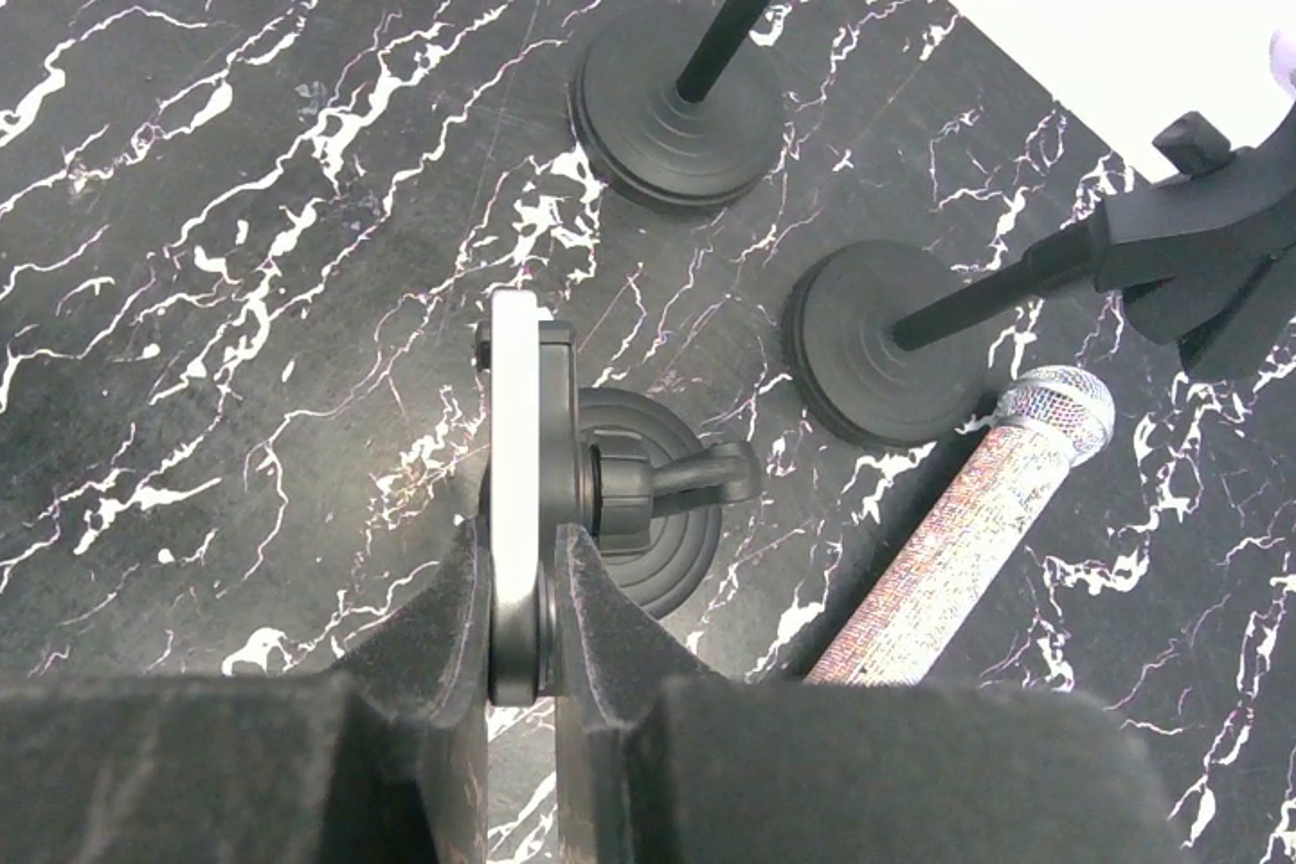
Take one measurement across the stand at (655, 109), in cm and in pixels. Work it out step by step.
Physical span ~ 11.1 cm
Edge pixels: (573, 117), (781, 97)
Span in the image = sqrt((781 - 573)**2 + (117 - 97)**2) = 209 px
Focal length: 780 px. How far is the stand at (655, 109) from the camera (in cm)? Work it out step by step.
Depth = focal length * physical span / span in the image = 780 * 11.1 / 209 = 41.4 cm
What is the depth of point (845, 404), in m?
0.38
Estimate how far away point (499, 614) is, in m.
0.12
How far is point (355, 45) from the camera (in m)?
0.38
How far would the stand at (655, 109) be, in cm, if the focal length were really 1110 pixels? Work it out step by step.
Depth = focal length * physical span / span in the image = 1110 * 11.1 / 209 = 59.0 cm
